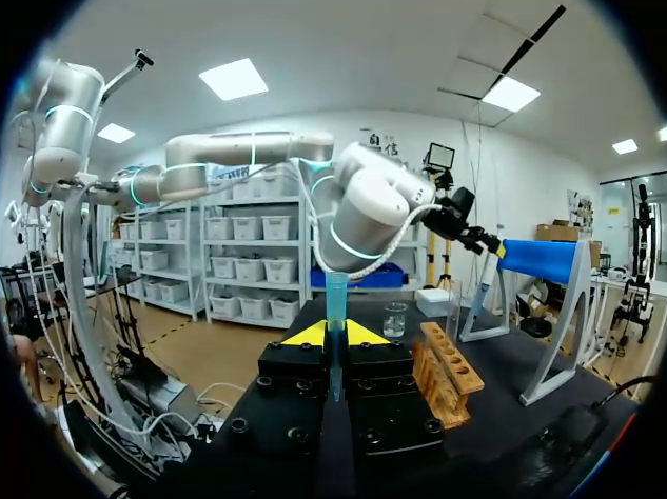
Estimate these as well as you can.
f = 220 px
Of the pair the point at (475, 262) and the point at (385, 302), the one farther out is the point at (475, 262).
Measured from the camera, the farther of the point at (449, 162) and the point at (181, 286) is the point at (181, 286).
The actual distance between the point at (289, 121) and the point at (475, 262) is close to 3.01m.
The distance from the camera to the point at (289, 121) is 2.52m.
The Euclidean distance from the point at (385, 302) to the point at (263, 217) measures 1.59m.
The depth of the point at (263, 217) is 2.08m.
